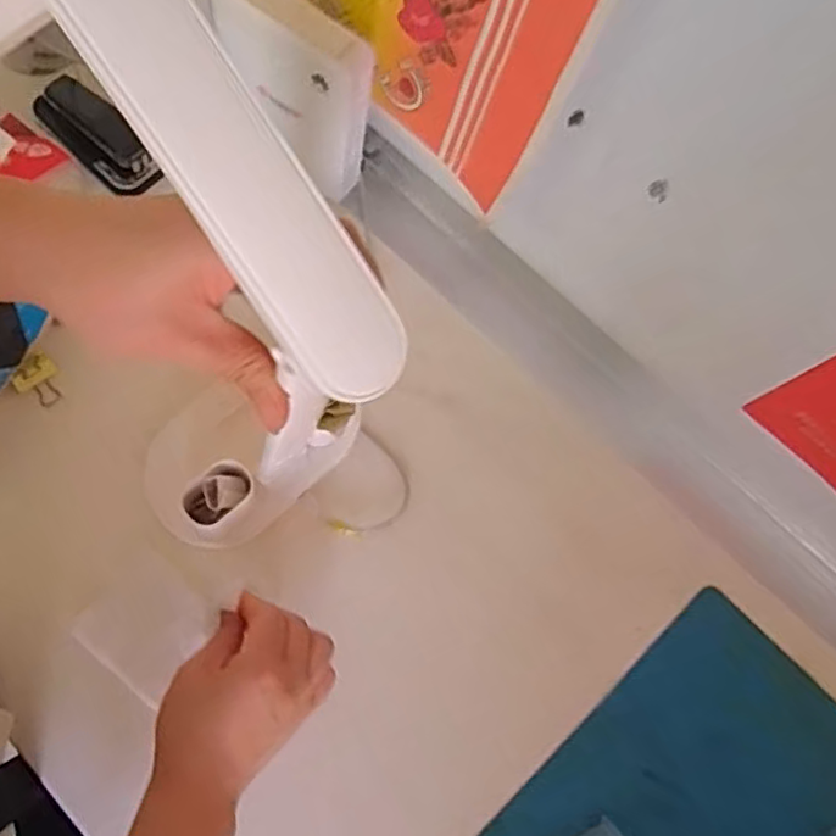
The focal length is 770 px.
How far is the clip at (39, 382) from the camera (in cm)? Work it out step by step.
Edges: (20, 364), (61, 398)
Real size ≈ 4.0 cm
Size in the image = √((61 − 20)² + (398 − 364)²) = 53 px
Distance from the camera = focal length × real size / size in the image = 770 × 4.0 / 53 = 58.1 cm
